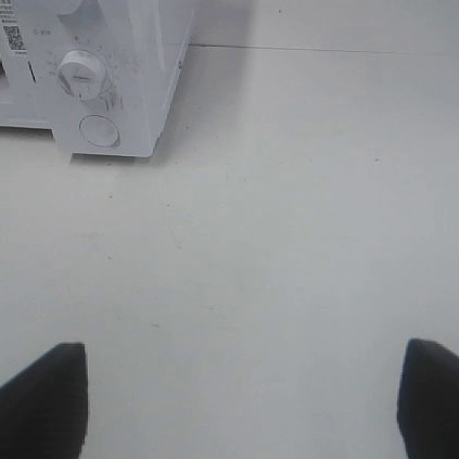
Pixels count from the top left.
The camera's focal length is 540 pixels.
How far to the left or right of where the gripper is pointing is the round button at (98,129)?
left: 12.7cm
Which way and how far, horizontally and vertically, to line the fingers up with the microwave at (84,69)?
left: 12.2cm, up: 4.3cm
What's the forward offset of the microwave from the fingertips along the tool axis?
36.4cm
